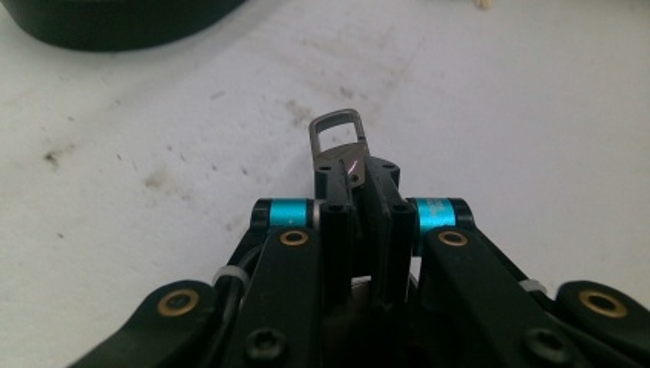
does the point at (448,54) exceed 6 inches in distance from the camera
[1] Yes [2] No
[1] Yes
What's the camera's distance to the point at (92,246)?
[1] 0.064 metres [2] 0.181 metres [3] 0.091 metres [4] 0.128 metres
[4] 0.128 metres
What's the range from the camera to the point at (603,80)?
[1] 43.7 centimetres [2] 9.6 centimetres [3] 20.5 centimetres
[3] 20.5 centimetres
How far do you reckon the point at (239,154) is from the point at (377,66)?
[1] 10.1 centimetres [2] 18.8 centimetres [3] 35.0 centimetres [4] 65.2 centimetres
[1] 10.1 centimetres
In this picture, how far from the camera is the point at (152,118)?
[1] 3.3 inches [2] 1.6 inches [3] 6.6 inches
[3] 6.6 inches
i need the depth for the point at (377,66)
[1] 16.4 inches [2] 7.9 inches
[2] 7.9 inches
